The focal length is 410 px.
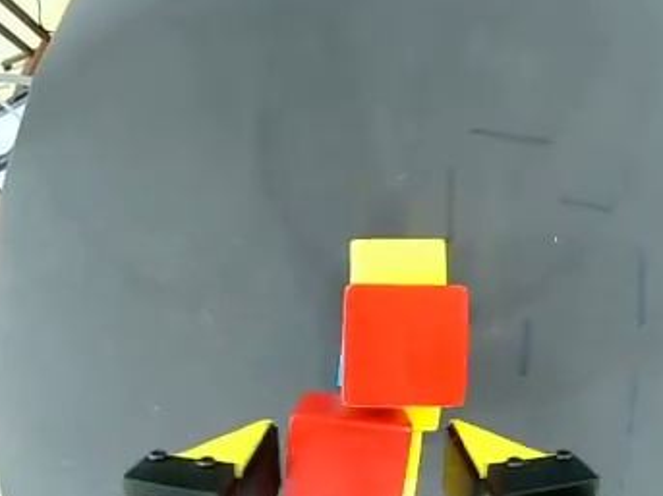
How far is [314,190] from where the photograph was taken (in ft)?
0.73

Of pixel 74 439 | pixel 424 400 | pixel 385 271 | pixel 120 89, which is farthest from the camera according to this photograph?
pixel 120 89

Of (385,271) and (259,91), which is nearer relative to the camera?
(385,271)

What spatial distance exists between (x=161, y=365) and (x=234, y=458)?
0.501 ft

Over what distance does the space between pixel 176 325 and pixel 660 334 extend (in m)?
0.29

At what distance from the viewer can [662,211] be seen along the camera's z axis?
201 millimetres

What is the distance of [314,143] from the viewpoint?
22.6 centimetres

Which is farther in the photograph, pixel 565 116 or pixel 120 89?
pixel 120 89

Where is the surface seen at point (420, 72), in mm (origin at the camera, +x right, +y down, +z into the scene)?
(51, -107, 227)

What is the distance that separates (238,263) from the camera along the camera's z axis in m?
0.22

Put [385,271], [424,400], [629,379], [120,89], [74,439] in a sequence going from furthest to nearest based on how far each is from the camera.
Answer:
1. [120,89]
2. [74,439]
3. [629,379]
4. [385,271]
5. [424,400]

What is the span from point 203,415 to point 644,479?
11.20 inches

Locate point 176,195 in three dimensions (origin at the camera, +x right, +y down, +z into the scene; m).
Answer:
(-0.091, -0.032, 0.229)

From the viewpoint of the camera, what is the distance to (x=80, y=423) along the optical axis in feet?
0.71

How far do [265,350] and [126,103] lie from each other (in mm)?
190

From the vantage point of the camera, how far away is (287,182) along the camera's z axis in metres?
0.22

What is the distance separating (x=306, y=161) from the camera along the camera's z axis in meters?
0.22

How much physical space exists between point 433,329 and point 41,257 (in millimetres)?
269

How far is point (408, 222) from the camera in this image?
0.21 metres

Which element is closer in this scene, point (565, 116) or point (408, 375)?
point (408, 375)

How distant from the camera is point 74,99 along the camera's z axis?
0.25 meters

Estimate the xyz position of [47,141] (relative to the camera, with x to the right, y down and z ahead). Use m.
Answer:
(-0.216, -0.083, 0.247)

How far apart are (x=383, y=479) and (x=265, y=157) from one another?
0.583 feet
